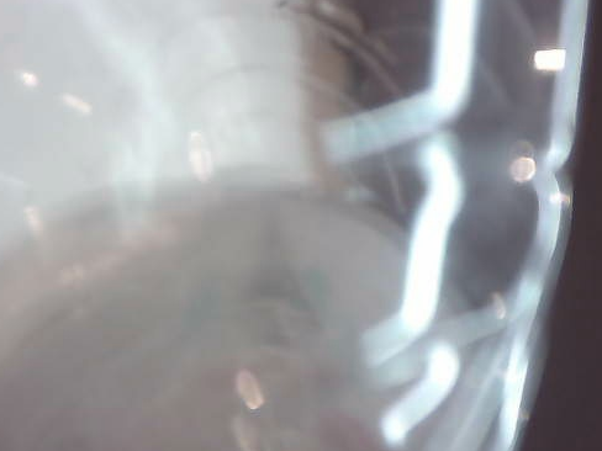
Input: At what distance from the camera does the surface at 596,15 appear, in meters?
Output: Approximately 0.411 m
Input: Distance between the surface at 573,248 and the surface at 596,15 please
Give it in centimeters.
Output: Approximately 17.1 cm
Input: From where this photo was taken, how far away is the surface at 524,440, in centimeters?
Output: Approximately 48.5 cm
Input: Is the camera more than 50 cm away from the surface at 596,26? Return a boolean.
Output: False
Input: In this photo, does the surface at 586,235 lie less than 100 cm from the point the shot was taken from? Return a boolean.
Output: True
